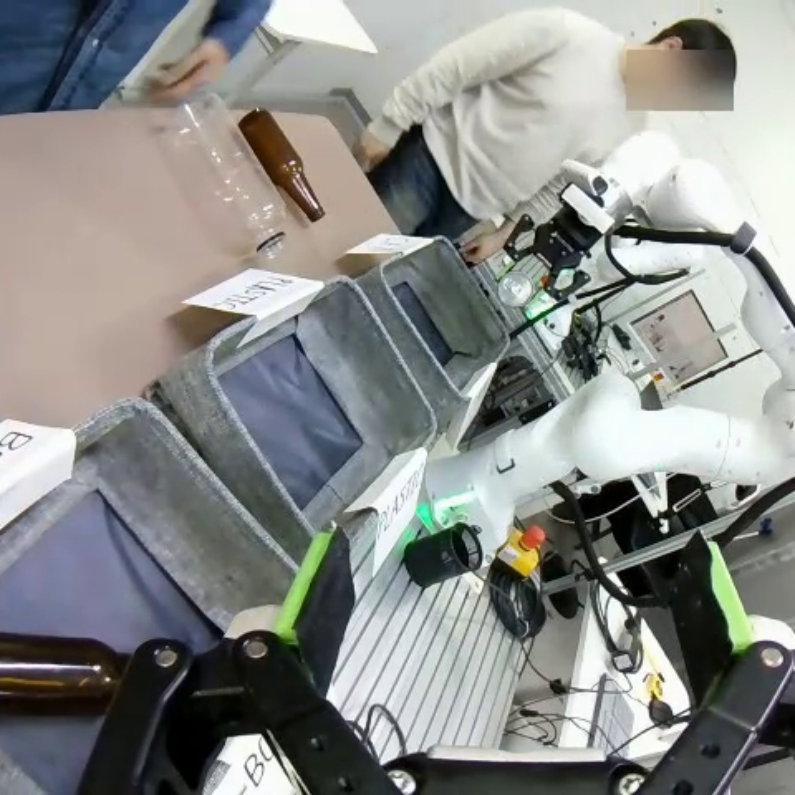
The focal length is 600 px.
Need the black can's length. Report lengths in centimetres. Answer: My estimate is 12.5 centimetres.
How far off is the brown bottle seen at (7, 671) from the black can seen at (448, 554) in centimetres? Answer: Roughly 71.2 centimetres in a straight line.
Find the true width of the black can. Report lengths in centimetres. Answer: About 7.4 centimetres.
